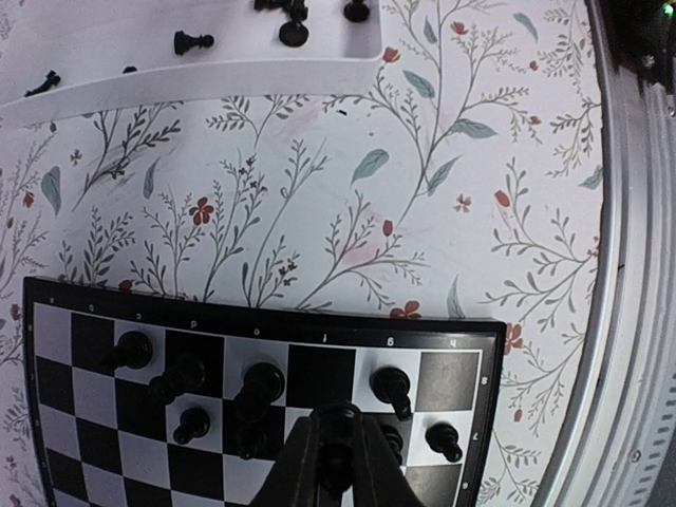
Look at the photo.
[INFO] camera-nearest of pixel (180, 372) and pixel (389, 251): Pixel (180, 372)
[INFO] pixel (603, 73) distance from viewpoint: 19.9 cm
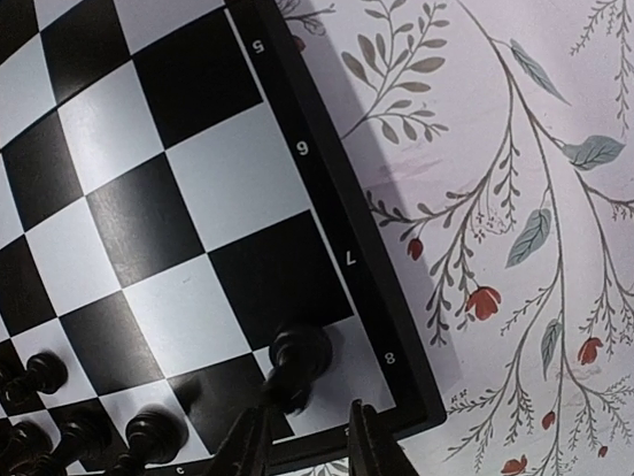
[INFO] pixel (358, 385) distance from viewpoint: 10.9 cm
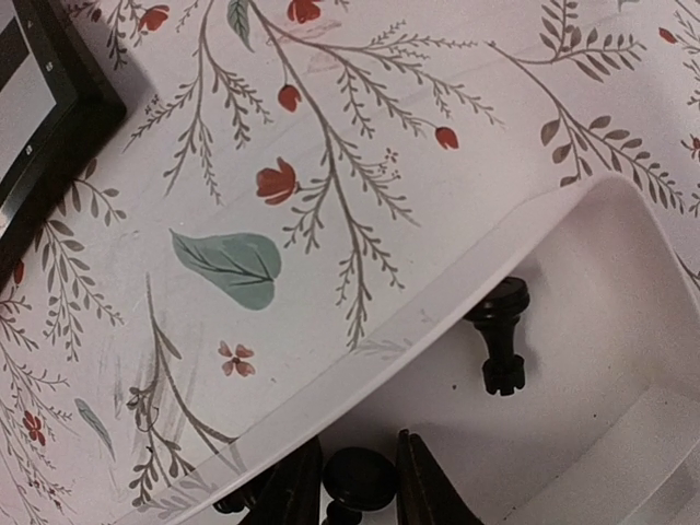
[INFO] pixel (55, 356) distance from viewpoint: 9.9 cm
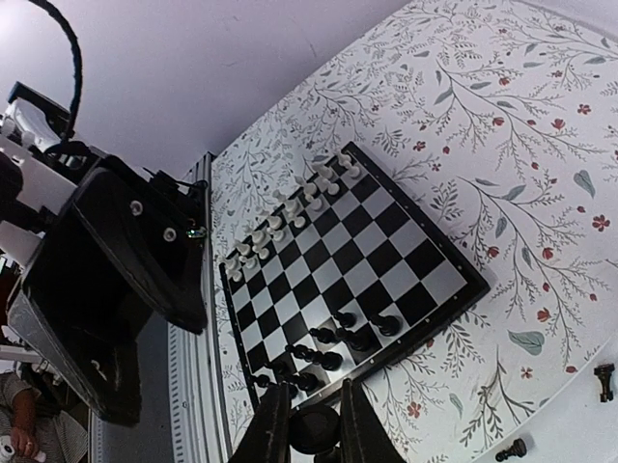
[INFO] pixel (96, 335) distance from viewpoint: 11.9 cm
